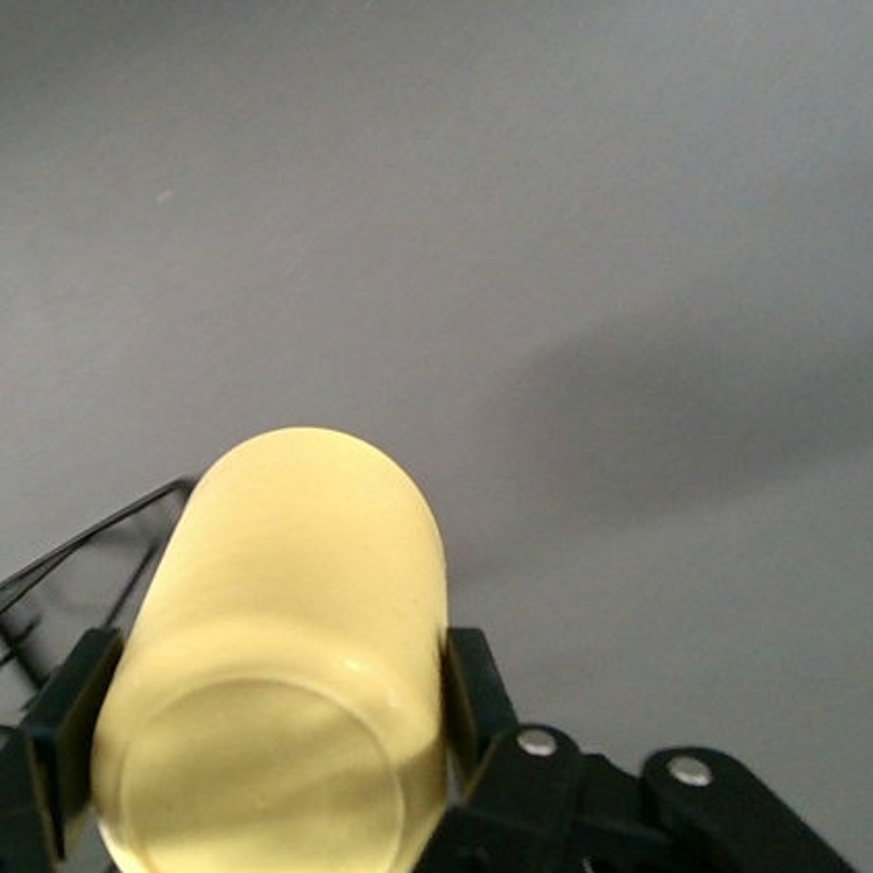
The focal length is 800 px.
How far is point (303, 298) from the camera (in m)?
0.350
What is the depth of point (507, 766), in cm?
10.9
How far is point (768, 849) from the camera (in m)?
0.090
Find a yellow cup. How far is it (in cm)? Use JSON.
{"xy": [269, 731], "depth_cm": 11.9}
